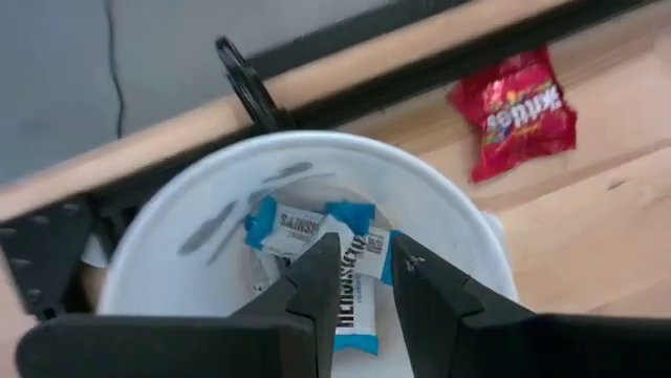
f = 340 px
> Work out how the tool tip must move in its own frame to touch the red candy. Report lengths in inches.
right 3.9, up 1.5 and forward 5.0
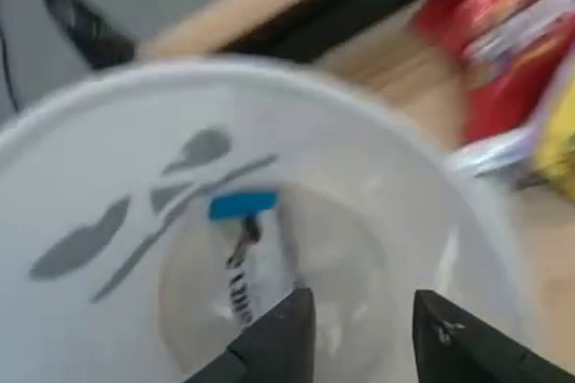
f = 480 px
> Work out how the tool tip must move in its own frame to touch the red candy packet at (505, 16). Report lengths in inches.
right 2.5, up 2.9 and forward 4.6
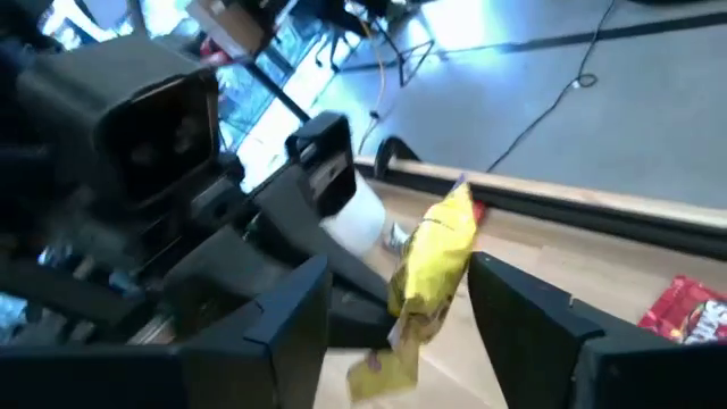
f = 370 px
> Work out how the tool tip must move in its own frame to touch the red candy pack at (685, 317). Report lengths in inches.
right 8.6, down 4.5 and forward 5.0
